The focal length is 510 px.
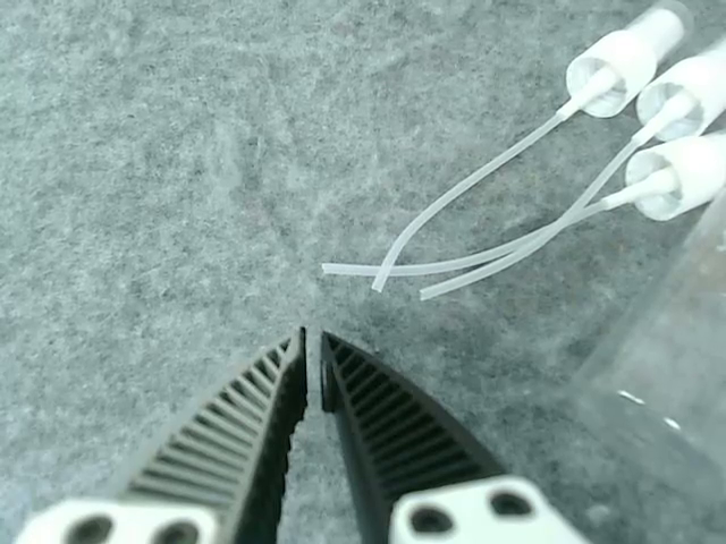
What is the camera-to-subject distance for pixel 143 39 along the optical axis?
195 mm

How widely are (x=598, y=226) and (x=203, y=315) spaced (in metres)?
0.13

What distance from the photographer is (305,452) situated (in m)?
0.15

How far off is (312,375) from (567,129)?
0.12 meters

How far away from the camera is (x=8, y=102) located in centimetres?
19.2

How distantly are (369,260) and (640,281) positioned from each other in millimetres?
86

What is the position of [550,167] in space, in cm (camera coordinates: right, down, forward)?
(6.3, -3.7, 17.3)

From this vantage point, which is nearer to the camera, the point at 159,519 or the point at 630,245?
the point at 159,519

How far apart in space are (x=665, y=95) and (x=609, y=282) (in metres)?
0.07

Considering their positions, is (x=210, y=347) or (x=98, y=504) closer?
(x=98, y=504)

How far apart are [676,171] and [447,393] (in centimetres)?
9.8

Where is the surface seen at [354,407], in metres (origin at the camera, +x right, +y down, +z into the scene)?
(-0.002, 0.027, 0.106)

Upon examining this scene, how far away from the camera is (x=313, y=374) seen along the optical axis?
159mm

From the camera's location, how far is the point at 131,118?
0.610 feet

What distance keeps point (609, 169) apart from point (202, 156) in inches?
5.45

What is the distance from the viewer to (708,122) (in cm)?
16.7

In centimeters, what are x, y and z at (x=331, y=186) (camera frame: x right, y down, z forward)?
(-1.0, -3.1, 17.5)

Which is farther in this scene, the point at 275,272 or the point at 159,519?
the point at 275,272

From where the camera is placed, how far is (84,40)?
19.7cm

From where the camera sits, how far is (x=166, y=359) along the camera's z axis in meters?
0.16

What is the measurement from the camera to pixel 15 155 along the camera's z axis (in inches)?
7.32
